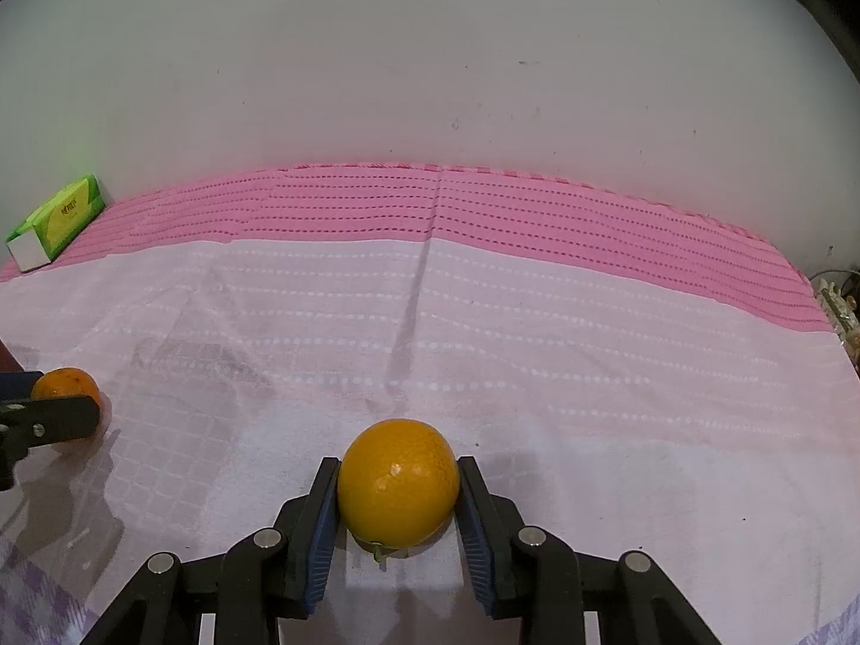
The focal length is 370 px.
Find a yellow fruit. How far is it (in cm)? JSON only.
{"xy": [397, 483], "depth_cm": 9.2}
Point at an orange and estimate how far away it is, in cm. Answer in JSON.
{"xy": [84, 384], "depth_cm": 12.6}
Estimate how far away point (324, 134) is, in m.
0.298
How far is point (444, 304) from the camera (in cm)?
18.2
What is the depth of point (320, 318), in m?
0.179
